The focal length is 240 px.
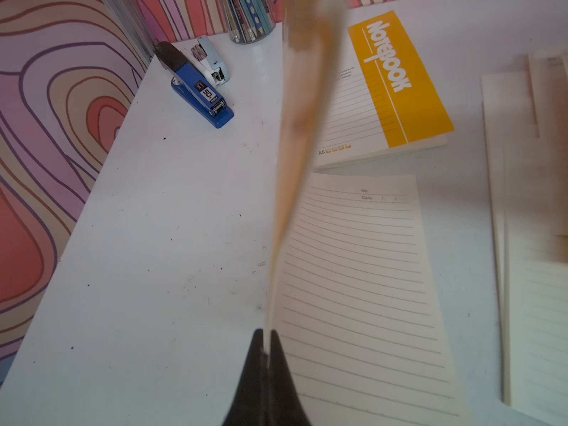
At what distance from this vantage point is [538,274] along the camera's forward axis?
20.1 cm

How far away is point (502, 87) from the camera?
0.900ft

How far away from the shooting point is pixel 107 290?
0.831 feet

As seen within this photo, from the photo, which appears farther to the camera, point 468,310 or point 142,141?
point 142,141

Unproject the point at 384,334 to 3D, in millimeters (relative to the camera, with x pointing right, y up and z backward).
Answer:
(79, -91, -200)

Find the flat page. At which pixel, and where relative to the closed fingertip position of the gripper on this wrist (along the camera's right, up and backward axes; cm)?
(356, 276), offset (7.2, -0.4, -12.5)

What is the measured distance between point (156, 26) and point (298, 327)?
578mm

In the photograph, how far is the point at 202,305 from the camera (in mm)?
231

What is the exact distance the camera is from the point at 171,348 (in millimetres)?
219

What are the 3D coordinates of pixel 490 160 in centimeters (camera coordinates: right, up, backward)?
(19.4, 4.6, -24.4)

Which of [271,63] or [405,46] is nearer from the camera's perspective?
[405,46]

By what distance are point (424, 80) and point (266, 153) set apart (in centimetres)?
18.6

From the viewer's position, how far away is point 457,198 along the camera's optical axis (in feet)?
0.77

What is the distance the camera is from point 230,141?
312mm

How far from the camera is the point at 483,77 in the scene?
0.28 meters

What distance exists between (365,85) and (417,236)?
7.05 inches

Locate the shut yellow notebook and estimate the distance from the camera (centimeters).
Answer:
(397, 81), 28.2 centimeters

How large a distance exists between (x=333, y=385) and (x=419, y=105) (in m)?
0.26

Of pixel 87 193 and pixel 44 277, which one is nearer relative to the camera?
pixel 44 277
